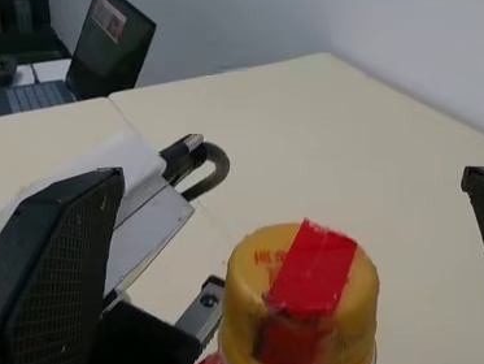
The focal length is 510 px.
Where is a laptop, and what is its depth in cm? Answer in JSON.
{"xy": [116, 33], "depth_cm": 90.6}
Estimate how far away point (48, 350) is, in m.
0.066
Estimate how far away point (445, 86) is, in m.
0.727
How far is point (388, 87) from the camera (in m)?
0.769
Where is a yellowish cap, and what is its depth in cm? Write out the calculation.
Pixel: (297, 328)
Edges: (224, 307), (375, 316)
Size in the image = √((375 - 224)² + (316 - 307)²) = 151 px
True size ≈ 2.8 cm
Distance = focal length × true size / size in the image = 510 × 2.8 / 151 = 9.5 cm
